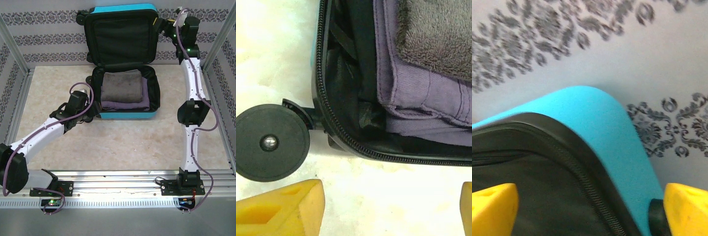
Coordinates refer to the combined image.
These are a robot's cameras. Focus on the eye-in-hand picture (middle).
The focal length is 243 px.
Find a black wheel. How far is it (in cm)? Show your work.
Pixel: (267, 142)
Endpoints: (267, 104), (267, 181)
Apparent span = 181 - 104 = 77 px
True span ~ 5.6 cm
Distance from the camera = focal length * true span / apparent span = 243 * 5.6 / 77 = 17.7 cm
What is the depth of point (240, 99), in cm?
21.2
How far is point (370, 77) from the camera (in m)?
0.206
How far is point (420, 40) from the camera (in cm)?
17.4
